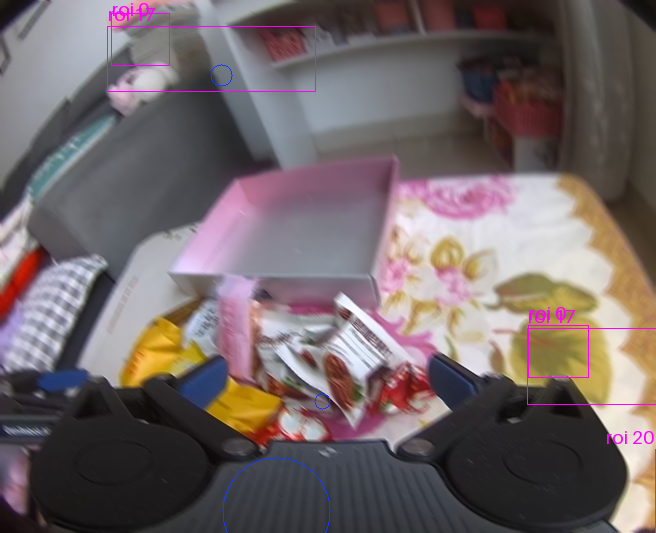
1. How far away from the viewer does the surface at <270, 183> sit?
About 0.425 m.
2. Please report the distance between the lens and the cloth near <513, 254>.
About 0.263 m.
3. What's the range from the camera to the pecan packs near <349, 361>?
About 0.190 m.
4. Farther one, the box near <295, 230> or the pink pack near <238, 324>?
The box.
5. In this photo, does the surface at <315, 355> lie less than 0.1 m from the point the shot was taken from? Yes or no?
No.
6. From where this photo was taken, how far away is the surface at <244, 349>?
About 0.247 m.
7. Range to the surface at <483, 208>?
About 0.314 m.
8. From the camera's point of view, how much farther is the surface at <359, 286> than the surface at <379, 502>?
About 0.207 m.
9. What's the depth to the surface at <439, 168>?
About 0.913 m.
